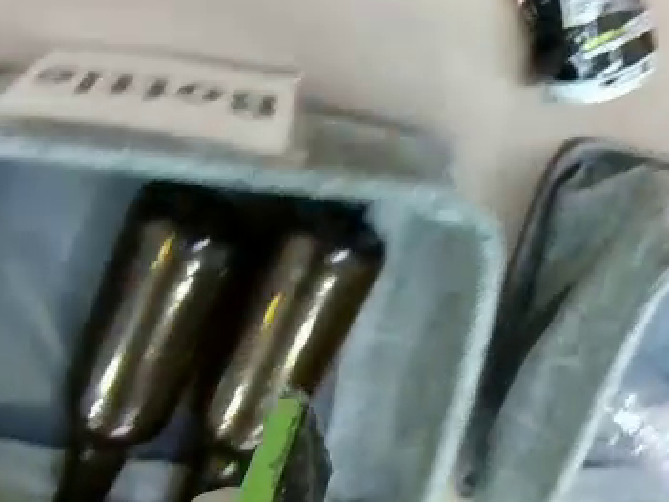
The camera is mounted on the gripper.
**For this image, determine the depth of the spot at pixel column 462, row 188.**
33.2 centimeters

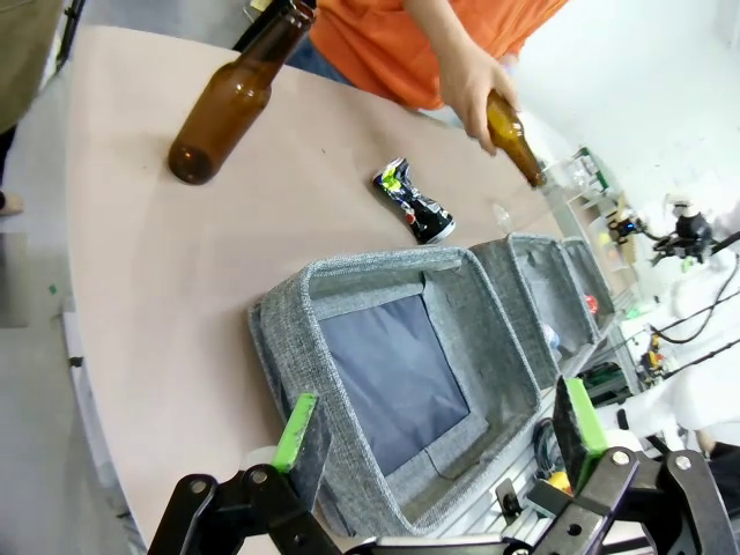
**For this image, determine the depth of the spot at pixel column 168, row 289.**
31.9 centimeters

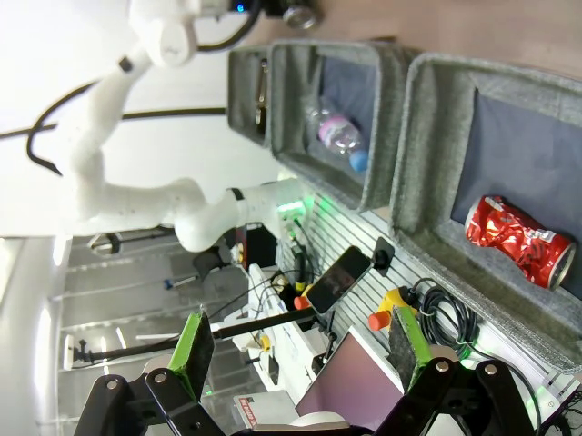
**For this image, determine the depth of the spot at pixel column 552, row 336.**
23.6 centimeters

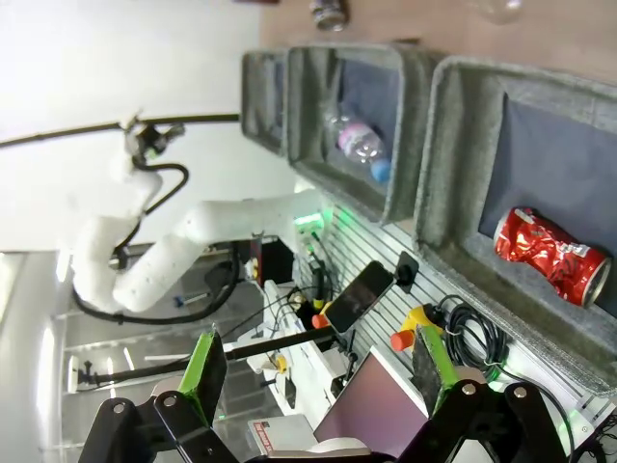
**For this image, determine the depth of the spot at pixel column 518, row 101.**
29.7 centimeters

